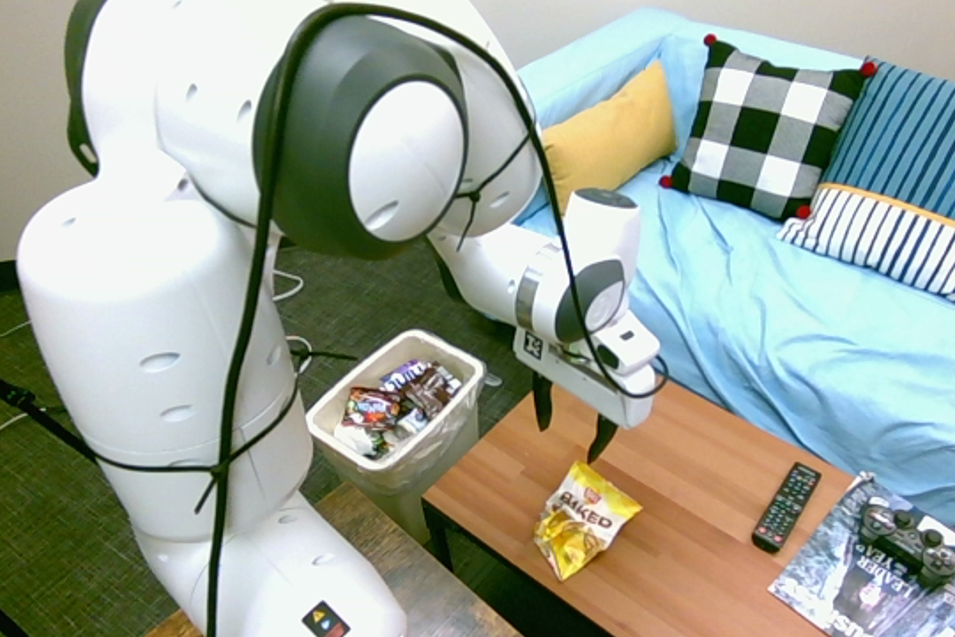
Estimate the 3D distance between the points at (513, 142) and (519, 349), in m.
0.462
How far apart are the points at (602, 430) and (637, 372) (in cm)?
10.9
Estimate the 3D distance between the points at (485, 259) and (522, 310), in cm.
6.4
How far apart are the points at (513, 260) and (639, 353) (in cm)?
18.5
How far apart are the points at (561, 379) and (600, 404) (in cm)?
6.4
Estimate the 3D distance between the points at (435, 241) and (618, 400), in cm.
29.3
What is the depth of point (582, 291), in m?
0.658
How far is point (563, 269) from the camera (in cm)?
65.9
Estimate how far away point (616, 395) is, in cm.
80.3
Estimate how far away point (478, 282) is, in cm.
69.7
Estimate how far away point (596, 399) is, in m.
0.829
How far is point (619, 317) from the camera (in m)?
0.778
